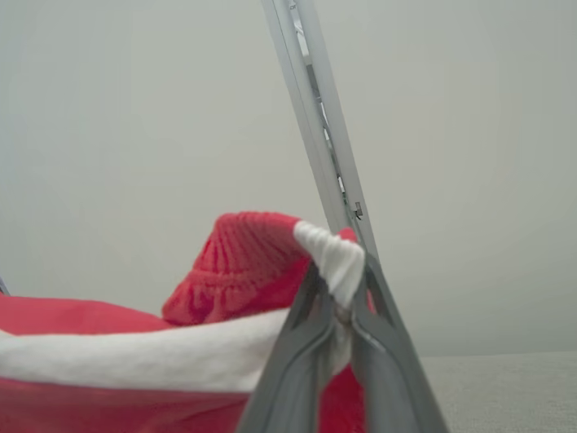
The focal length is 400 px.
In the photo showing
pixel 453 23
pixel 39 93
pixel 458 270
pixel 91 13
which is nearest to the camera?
pixel 453 23

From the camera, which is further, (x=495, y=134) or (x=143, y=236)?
(x=143, y=236)

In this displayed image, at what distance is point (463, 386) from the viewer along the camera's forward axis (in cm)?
39.0

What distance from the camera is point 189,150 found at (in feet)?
2.586

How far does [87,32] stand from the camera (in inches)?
31.52

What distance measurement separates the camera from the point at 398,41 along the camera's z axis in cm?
58.5

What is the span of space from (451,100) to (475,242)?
0.230 m

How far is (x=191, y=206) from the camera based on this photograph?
2.712 ft

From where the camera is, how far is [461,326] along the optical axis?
68.1cm

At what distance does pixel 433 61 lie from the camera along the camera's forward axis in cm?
57.2

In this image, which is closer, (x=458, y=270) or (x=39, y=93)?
(x=458, y=270)

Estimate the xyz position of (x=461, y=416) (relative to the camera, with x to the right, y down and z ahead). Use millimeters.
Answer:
(160, 186, 349)

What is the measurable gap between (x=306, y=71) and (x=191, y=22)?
0.214 m

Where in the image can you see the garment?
(62, 395)

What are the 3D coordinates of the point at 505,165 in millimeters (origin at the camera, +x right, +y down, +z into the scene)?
(326, -78, 571)

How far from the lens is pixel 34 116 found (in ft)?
3.023

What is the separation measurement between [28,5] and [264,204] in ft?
1.993

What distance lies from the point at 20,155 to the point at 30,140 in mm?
55
